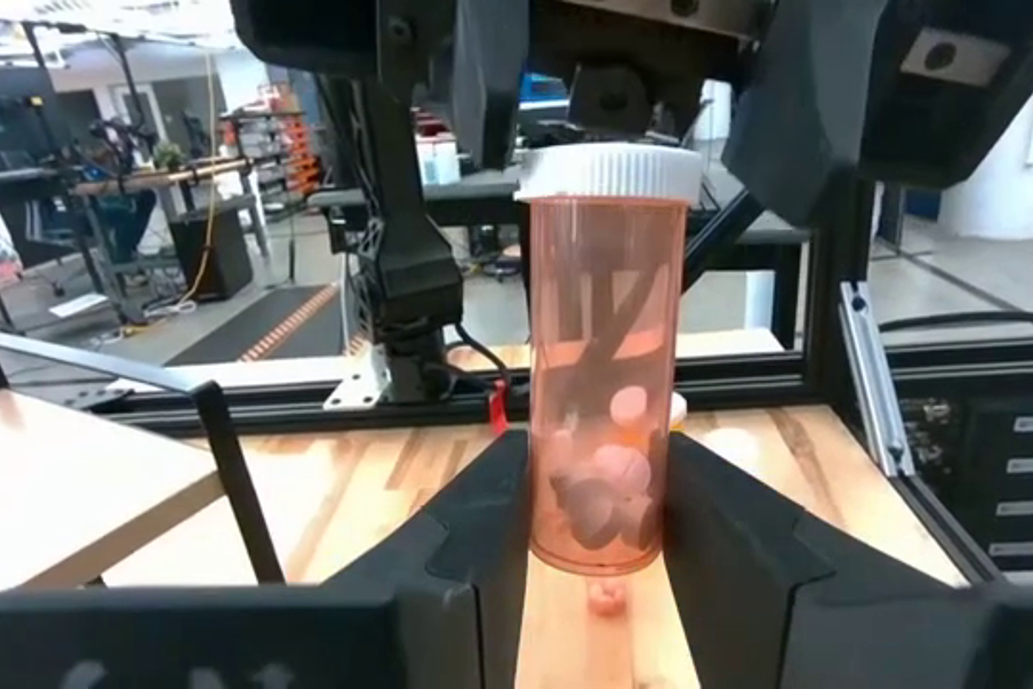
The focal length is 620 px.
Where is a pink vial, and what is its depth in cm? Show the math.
Position in the image: (611, 192)
Opposite edges: (567, 568), (615, 144)
Size in pixels = sqrt((615 - 567)**2 + (568 - 144)**2) = 427 px
Physical size ~ 6.4 cm
Depth = focal length * physical size / size in pixels = 620 * 6.4 / 427 = 9.3 cm
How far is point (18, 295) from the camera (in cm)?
389.1
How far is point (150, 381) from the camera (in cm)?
23.4
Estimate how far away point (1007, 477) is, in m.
0.522
